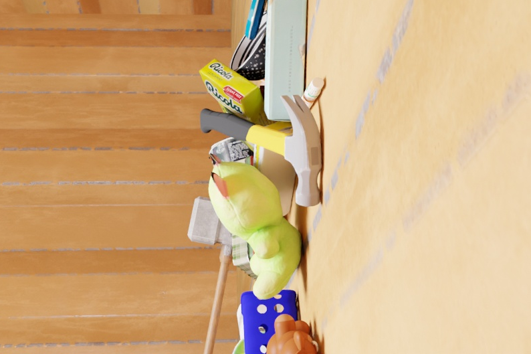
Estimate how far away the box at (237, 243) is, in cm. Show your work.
Opposite edges: (246, 157), (250, 277)
Actual size across the view ≈ 20.8 cm
Size in the image = sqrt((250 - 246)^2 + (277 - 157)^2) = 120 px
Focal length ≈ 610 px
Depth = focal length * actual size / size in the image = 610 * 20.8 / 120 = 105.7 cm
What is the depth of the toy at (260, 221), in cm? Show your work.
Opposite edges: (216, 159), (278, 292)
Actual size across the view ≈ 20.9 cm
Size in the image = sqrt((278 - 216)^2 + (292 - 159)^2) = 147 px
Depth = focal length * actual size / size in the image = 610 * 20.9 / 147 = 86.7 cm
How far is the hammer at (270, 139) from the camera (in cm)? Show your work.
Opposite edges: (202, 110), (319, 201)
Actual size across the view ≈ 20.7 cm
Size in the image = sqrt((319 - 202)^2 + (201 - 110)^2) = 148 px
Depth = focal length * actual size / size in the image = 610 * 20.7 / 148 = 85.3 cm
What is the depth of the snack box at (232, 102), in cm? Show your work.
Opposite edges: (229, 67), (230, 137)
Actual size across the view ≈ 11.3 cm
Size in the image = sqrt((230 - 229)^2 + (137 - 67)^2) = 70 px
Depth = focal length * actual size / size in the image = 610 * 11.3 / 70 = 98.5 cm
